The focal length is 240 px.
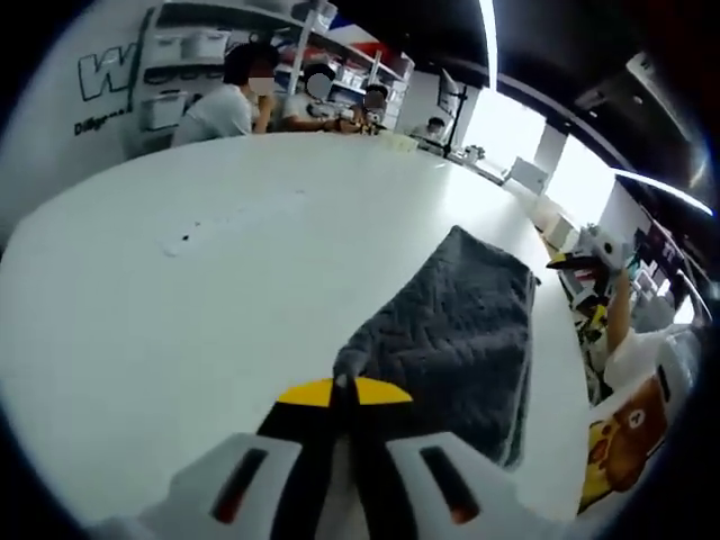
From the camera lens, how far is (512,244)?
50.2 cm

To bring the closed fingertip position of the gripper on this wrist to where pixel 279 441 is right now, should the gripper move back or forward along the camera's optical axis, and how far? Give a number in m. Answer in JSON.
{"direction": "back", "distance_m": 0.066}

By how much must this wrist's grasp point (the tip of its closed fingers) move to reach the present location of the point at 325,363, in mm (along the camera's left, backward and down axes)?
(19, -49, 24)

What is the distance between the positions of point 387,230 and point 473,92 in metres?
5.984

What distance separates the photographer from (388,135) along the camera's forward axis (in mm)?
1229

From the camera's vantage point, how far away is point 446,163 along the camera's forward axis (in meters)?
1.293

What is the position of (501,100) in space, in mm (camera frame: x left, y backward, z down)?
(-3388, -3590, -3859)

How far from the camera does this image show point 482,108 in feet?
12.926

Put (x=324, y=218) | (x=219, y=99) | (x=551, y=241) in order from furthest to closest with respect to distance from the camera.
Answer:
(x=551, y=241) → (x=219, y=99) → (x=324, y=218)

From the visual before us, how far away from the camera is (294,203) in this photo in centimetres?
36.9

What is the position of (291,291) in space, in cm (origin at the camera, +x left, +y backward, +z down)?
(6.0, -22.3, 2.2)

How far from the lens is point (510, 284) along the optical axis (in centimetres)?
26.9

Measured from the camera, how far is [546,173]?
148.07 inches

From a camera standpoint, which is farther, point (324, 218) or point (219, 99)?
point (219, 99)

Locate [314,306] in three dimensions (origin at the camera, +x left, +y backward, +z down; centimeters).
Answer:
(3.7, -21.7, 3.5)

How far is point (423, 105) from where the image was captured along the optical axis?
4.228 meters

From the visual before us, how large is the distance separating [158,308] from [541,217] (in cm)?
628.5

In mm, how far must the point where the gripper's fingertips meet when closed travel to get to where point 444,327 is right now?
88

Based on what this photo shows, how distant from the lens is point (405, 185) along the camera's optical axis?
61.2 cm

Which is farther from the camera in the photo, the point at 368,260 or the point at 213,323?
the point at 368,260

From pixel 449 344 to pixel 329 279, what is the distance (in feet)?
0.464

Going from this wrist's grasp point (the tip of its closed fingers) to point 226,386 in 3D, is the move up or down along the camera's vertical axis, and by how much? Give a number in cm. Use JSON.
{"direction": "down", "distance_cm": 3.3}

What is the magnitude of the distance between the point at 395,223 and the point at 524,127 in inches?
233.28

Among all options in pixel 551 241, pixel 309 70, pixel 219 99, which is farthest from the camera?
pixel 551 241

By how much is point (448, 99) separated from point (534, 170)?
4.226 m

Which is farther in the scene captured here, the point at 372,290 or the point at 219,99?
the point at 219,99

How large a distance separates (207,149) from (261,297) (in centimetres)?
63.1
